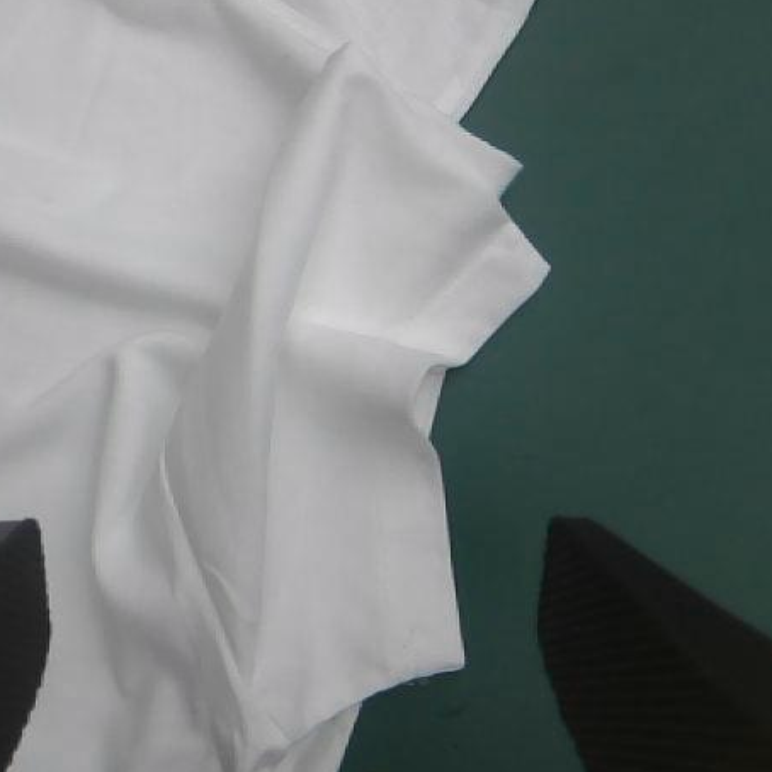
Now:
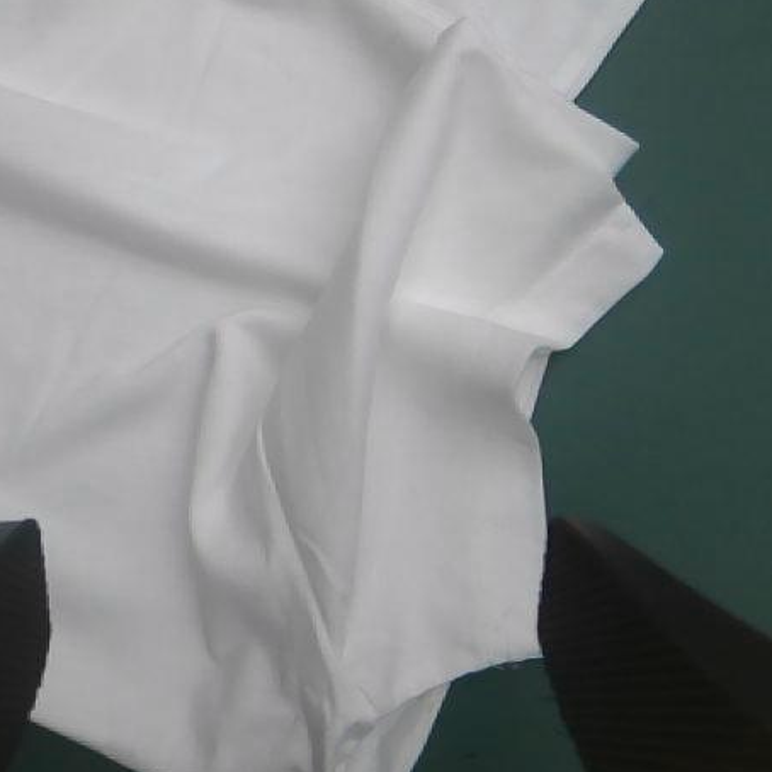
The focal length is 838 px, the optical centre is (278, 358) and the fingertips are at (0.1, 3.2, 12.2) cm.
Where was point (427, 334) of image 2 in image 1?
[325, 354]
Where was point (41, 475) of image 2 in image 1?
out of view
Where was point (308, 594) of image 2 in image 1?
[215, 623]
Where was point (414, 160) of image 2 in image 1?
[306, 183]
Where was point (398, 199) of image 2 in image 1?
[292, 223]
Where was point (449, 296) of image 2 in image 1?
[347, 317]
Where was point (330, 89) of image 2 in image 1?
[222, 111]
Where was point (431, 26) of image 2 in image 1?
[319, 49]
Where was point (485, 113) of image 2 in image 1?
[374, 136]
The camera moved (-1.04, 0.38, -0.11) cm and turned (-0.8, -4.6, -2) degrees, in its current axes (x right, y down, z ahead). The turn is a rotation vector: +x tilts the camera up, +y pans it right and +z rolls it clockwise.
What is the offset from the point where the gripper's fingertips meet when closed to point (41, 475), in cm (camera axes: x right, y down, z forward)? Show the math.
Match in image 1: out of view, so can't triangulate
Depth by eye ≈ 29.5 cm
Right of the camera = (x - centre x) * depth / focal length = (41 - 278) * 29.5 / 838 = -8.3 cm
Down from the camera = (y - centre y) * depth / focal length = (475 - 358) * 29.5 / 838 = 4.1 cm
Offset = (right, down, depth) - fingertips = (-8.3, 4.1, 29.5) - (0.1, 3.2, 12.2) = (-8.4, 0.9, 17.3) cm
Would closing now pinch that exact spot? no
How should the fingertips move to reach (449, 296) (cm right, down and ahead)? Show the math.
Match in image 1: (347, 317)
Lens distortion: small
Corrected for the turn = (347, 317) rotated by (0.8, 4.6, 2) degrees = (417, 308)
Parallax in x = 417 - 449 = -32 px
Pixels from centre = 417 - 278 = 139 px
Depth = (focal length * move right - pixels from centre * move ahead) / parallax = (838 * (-1.04) - 139 * (-0.11)) / (-32) = (-871.52 - (-15.29)) / (-32) = -856.23 / (-32) = 26.8 cm
Right of the camera = (x - centre x) * depth / focal length = (449 - 278) * 26.8 / 838 = 5.5 cm
Down from the camera = (y - centre y) * depth / focal length = (296 - 358) * 26.8 / 838 = -2.0 cm
Offset = (right, down, depth) - fingertips = (5.5, -2.0, 26.8) - (0.1, 3.2, 12.2) = (5.4, -5.2, 14.6) cm
Would closing now pinch that exact spot? no
